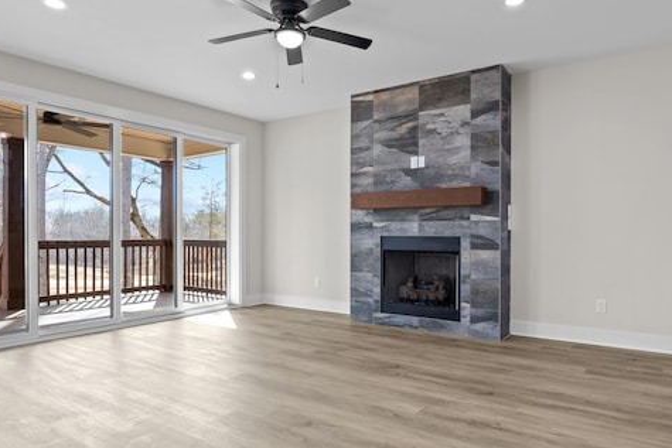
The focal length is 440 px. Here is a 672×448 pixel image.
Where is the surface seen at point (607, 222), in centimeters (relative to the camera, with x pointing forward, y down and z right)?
(394, -1, 253)

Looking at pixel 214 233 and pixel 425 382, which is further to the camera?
pixel 214 233

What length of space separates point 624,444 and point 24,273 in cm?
503

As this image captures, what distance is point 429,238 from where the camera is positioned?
470cm

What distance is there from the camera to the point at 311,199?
6189mm

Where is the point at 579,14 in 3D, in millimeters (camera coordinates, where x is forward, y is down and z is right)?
(3256, -1568, 1833)

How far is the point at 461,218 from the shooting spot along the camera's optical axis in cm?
446

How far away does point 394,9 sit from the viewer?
3.29 metres

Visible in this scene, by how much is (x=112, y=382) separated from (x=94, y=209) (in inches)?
100

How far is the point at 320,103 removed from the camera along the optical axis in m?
5.74

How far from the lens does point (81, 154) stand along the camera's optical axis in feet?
16.4

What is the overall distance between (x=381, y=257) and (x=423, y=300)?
684 millimetres

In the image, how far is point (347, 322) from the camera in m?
5.16

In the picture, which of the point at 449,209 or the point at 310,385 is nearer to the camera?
the point at 310,385

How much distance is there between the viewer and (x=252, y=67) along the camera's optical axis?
14.8 ft

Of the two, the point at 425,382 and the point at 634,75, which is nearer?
the point at 425,382

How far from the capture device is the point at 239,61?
14.3ft

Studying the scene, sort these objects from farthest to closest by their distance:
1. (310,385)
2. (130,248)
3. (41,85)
(130,248)
(41,85)
(310,385)

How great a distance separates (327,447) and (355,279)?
10.6 ft

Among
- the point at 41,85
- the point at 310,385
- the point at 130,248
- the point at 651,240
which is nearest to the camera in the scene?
the point at 310,385

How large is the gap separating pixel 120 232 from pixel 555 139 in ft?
15.6

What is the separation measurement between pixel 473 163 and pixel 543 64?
114cm

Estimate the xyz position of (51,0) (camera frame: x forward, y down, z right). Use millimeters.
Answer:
(3322, -1558, -1975)
